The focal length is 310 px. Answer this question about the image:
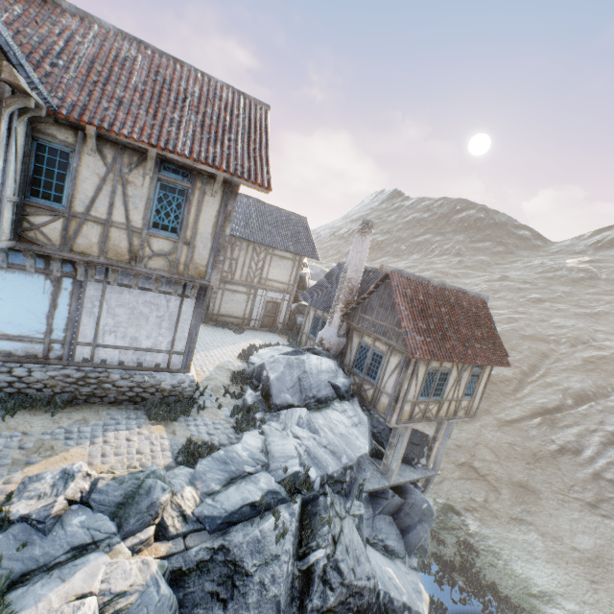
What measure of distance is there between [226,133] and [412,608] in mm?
15287

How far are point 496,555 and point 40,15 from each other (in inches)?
1240

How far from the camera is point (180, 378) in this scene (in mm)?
9555

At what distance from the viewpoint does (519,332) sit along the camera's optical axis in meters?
46.0

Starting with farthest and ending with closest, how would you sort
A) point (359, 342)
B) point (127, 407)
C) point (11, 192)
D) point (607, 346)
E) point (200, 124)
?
point (607, 346), point (359, 342), point (127, 407), point (200, 124), point (11, 192)

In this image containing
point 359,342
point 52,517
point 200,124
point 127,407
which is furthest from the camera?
point 359,342

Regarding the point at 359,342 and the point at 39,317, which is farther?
the point at 359,342

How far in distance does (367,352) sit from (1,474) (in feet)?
38.8

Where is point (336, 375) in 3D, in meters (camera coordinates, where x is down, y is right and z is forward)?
(3.03, 1.29, 13.58)

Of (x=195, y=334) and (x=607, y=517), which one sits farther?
(x=607, y=517)

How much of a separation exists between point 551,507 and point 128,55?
3509 cm

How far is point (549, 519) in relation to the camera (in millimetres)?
22297

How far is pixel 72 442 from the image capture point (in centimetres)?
705

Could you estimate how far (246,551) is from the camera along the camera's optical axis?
17.6ft

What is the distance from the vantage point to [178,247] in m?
8.27

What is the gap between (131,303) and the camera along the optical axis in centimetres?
866

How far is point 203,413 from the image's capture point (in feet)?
31.7

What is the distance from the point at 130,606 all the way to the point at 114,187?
7955mm

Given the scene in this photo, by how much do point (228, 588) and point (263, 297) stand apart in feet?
56.5

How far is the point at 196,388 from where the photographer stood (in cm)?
1076

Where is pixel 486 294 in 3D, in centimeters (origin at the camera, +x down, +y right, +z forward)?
(-270, 3750, 6400)

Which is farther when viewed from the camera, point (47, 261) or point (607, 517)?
point (607, 517)

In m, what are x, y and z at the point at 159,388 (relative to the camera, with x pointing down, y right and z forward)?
(2.46, -4.47, 9.33)
